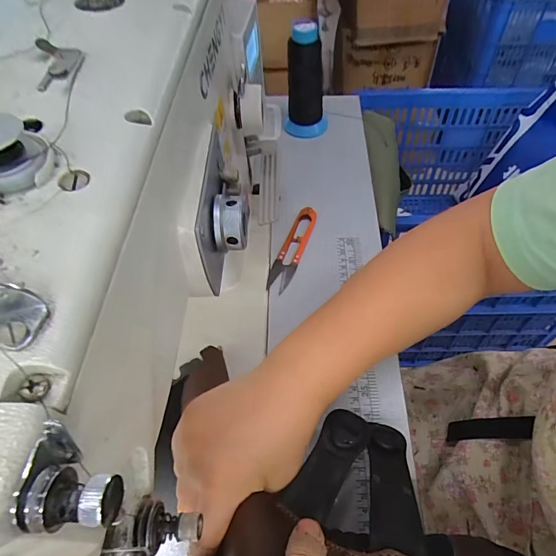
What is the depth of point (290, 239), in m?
0.423
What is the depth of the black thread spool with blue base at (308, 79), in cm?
49.8
